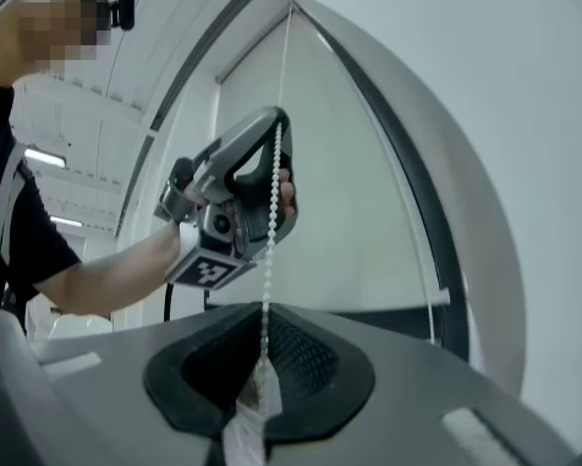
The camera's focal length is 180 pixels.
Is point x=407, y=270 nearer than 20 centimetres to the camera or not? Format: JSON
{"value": false}
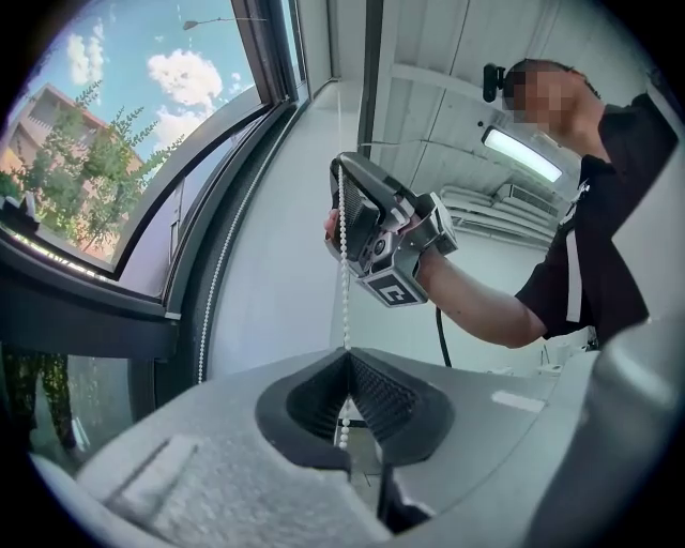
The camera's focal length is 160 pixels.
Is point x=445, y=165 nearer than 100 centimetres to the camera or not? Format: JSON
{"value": false}
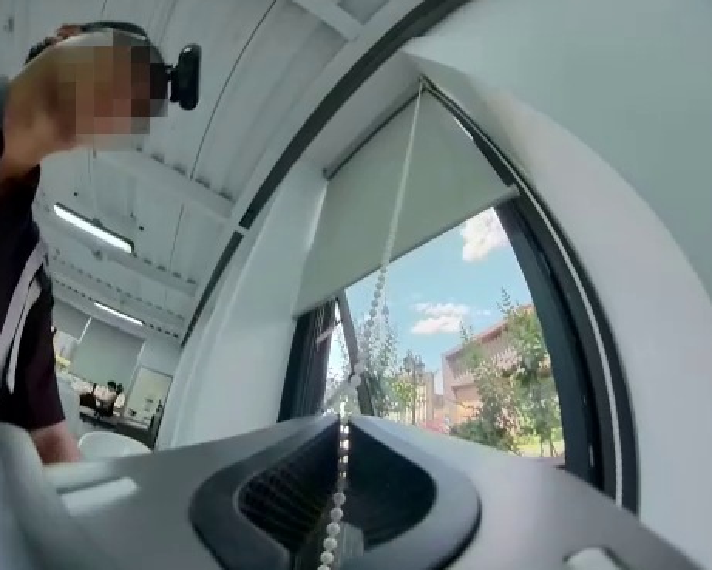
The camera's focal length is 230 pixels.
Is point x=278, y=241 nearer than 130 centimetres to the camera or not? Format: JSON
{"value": true}
